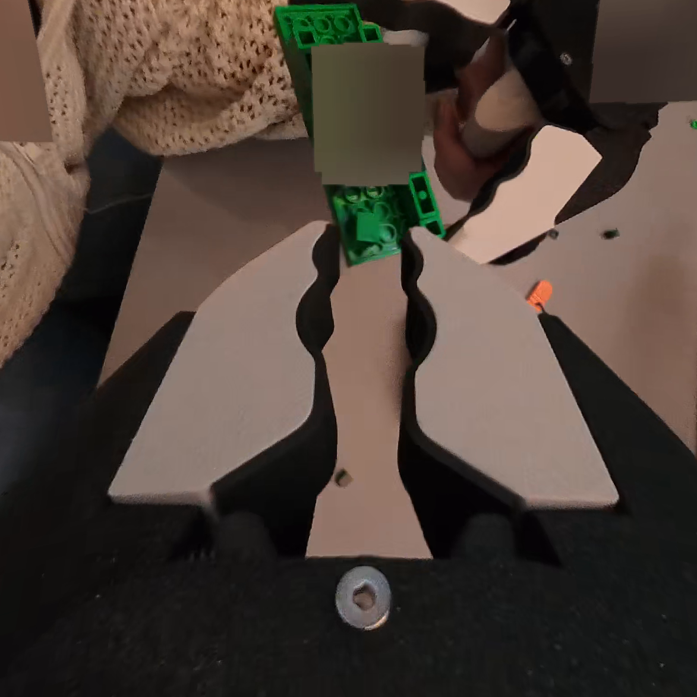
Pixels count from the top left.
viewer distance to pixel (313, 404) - 7.8 centimetres
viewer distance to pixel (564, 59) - 17.4 centimetres
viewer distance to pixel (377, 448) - 41.4 centimetres
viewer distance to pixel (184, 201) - 37.1 centimetres
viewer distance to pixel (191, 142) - 33.4 centimetres
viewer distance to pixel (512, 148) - 21.8 centimetres
